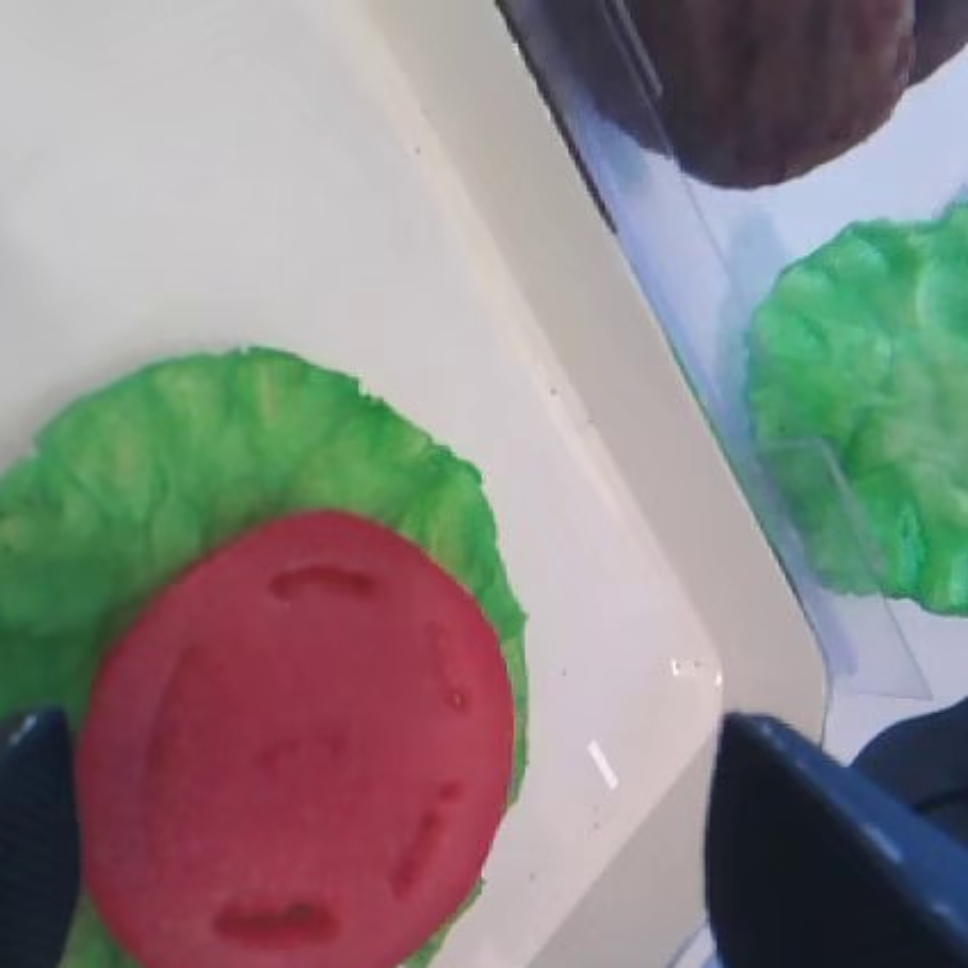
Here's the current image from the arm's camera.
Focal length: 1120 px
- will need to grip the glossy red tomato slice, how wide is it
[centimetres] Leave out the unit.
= 7.8
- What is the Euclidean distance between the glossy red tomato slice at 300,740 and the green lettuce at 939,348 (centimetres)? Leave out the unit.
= 18.0
